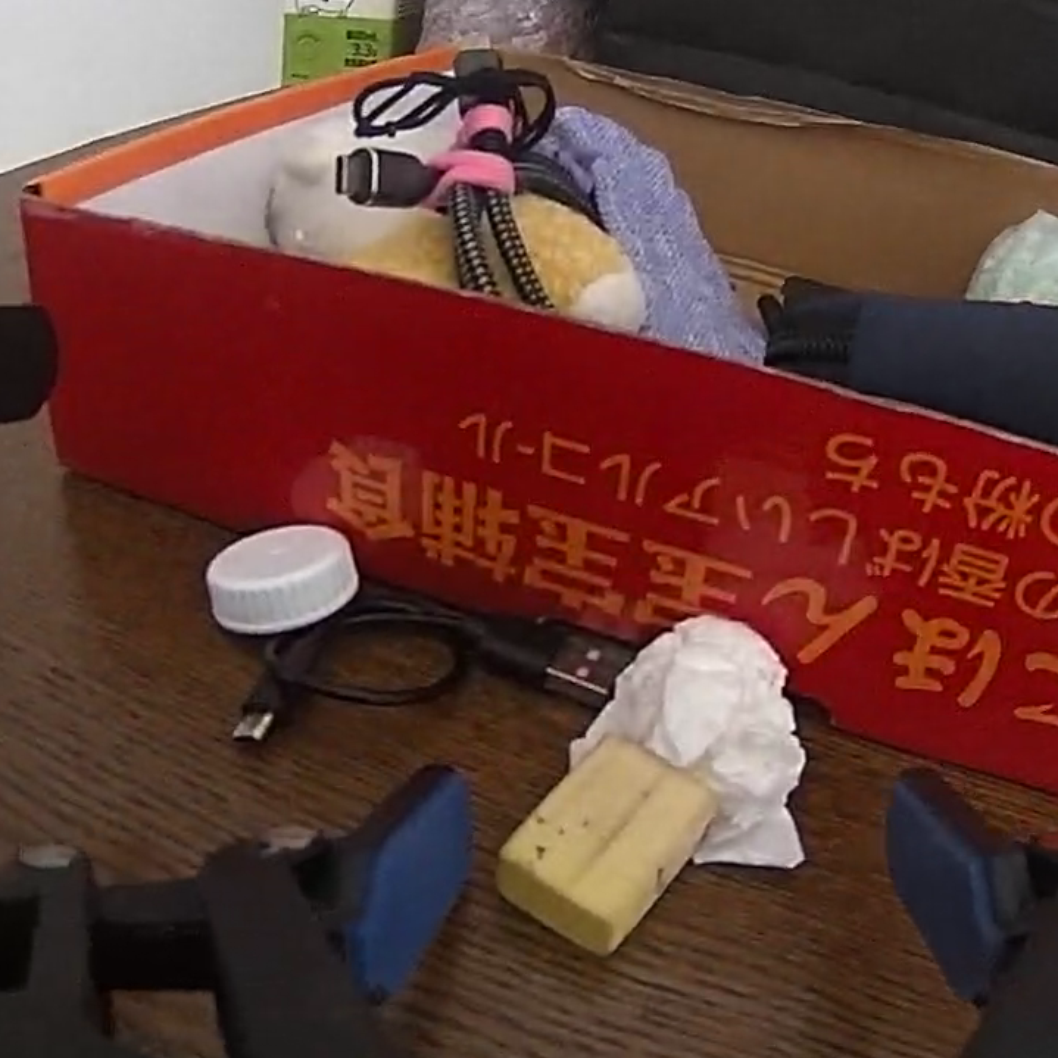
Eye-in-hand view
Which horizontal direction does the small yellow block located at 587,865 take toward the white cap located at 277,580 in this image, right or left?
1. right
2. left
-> 2
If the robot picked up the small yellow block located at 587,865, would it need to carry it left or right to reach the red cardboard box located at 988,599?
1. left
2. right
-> 2
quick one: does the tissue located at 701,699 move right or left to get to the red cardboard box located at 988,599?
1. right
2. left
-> 1
